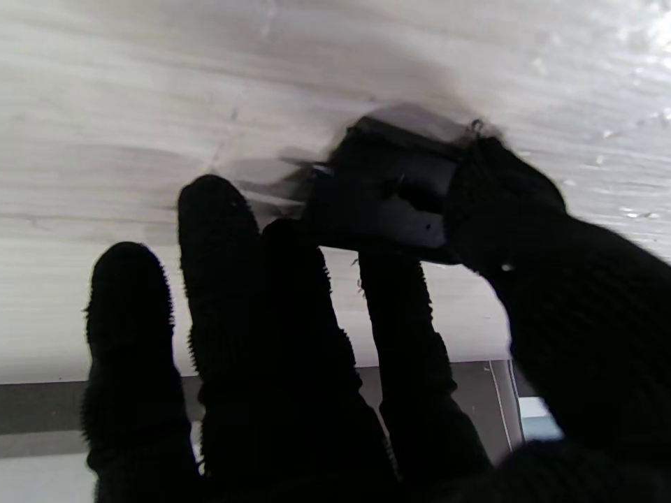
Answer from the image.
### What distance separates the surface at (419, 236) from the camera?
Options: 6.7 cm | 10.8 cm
10.8 cm

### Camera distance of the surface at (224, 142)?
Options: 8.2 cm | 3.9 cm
8.2 cm

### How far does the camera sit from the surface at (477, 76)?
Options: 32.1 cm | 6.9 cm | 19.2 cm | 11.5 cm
6.9 cm

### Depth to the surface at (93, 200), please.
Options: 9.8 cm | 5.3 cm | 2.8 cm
9.8 cm

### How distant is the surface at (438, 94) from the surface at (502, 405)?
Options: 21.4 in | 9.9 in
21.4 in

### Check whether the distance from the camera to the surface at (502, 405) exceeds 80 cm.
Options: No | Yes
No

